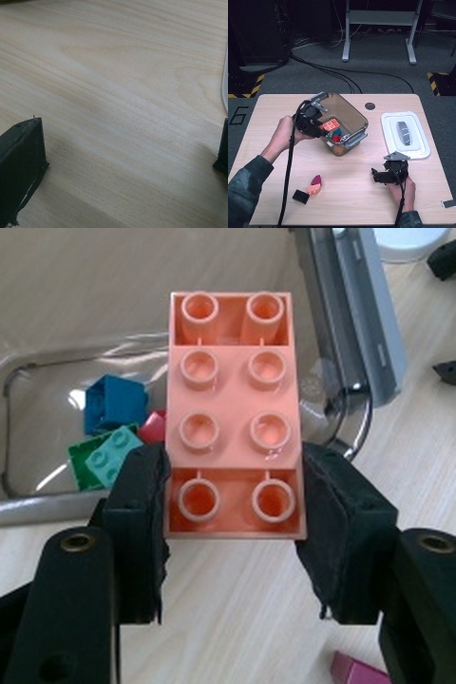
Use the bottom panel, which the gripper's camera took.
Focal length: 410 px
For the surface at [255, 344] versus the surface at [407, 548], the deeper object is the surface at [255, 344].
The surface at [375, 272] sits 18.3 cm from the camera.
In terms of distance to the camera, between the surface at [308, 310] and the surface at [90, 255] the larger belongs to the surface at [90, 255].
